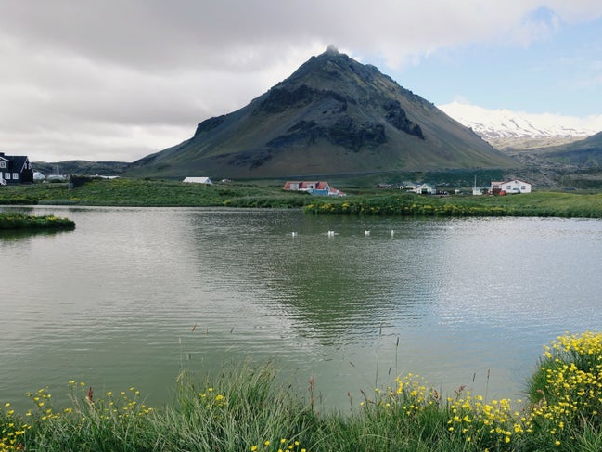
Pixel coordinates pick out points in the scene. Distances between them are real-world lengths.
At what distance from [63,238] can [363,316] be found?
129ft

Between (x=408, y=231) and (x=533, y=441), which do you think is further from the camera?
(x=408, y=231)

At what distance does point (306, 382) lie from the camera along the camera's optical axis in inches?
555

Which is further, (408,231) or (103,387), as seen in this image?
(408,231)

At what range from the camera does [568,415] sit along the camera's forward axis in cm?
900

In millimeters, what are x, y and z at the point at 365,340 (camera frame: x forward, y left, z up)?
(18299, -2499, -4381)

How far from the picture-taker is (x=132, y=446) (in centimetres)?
747

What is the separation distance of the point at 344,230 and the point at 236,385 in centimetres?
5372

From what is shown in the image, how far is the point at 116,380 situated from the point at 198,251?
93.7ft

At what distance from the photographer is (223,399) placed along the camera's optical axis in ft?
29.7

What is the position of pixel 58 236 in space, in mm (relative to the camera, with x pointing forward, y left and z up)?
(52290, 24971, -1142)

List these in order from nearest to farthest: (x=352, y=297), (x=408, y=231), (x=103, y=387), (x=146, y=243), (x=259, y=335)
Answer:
(x=103, y=387) → (x=259, y=335) → (x=352, y=297) → (x=146, y=243) → (x=408, y=231)

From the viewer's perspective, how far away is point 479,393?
513 inches

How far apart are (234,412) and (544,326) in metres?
16.3

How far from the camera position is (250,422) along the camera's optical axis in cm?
826

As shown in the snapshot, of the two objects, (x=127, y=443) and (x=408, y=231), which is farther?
(x=408, y=231)

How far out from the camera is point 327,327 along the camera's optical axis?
2007 centimetres

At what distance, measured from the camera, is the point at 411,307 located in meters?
23.3

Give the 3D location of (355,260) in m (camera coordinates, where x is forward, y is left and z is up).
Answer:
(37.78, -4.33, -2.73)

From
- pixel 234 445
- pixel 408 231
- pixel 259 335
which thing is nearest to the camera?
pixel 234 445

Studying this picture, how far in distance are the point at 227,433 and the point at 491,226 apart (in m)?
71.9

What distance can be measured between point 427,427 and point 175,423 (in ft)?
14.1

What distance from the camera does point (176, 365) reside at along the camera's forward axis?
51.2 feet
